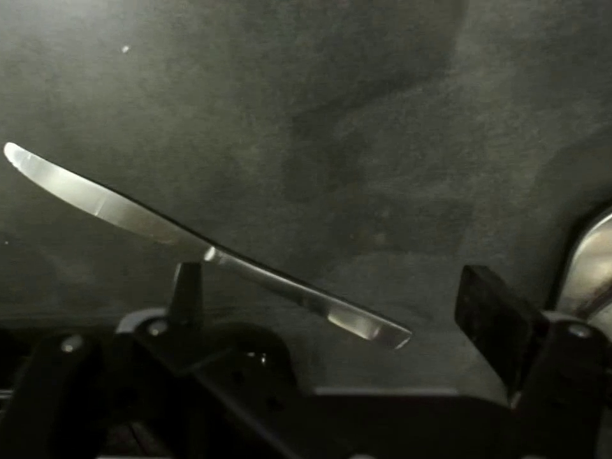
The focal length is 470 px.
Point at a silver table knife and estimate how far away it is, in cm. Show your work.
Position in the image: (144, 220)
Edges: (6, 157), (404, 344)
Size in the image = √((404 − 6)² + (344 − 157)²) = 440 px
Physical size ≈ 22.2 cm
Distance = focal length × physical size ÷ size in the image = 470 × 22.2 ÷ 440 = 23.7 cm
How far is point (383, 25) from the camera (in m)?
0.162
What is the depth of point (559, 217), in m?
0.199
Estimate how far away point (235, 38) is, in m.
0.170
